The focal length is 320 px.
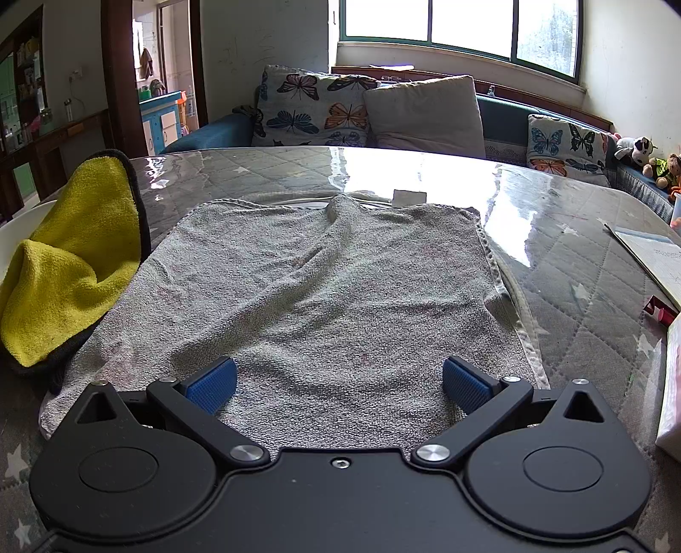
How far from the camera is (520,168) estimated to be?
441 mm

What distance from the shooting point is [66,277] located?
17.0 centimetres

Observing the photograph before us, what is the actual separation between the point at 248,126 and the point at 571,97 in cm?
250.4

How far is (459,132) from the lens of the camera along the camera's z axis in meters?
1.395

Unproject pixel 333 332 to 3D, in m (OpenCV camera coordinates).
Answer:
(-0.004, 0.028, 0.178)

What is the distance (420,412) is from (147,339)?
0.161 m

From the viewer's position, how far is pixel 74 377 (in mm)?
131

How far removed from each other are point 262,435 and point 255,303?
0.082m

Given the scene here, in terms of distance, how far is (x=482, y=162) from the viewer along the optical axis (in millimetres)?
444

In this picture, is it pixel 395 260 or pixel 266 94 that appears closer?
pixel 395 260

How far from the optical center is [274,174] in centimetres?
37.8

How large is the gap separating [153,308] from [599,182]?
202.3 centimetres

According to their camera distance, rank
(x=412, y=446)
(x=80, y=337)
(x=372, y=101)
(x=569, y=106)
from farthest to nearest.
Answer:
(x=569, y=106), (x=372, y=101), (x=80, y=337), (x=412, y=446)

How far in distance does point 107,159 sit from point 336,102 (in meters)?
1.440

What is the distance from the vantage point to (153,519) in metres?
0.033

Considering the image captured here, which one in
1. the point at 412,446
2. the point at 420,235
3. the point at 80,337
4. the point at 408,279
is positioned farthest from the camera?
the point at 420,235

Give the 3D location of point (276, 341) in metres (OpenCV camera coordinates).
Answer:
(-0.035, 0.033, 0.172)

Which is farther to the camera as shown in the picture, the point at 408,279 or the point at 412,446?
the point at 408,279

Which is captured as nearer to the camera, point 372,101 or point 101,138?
point 372,101

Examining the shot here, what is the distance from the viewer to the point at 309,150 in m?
0.456

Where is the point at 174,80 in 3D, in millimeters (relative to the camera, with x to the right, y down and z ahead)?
(-2085, -2539, 3004)

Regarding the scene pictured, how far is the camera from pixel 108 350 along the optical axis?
0.150 meters

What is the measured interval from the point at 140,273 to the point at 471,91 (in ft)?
5.557
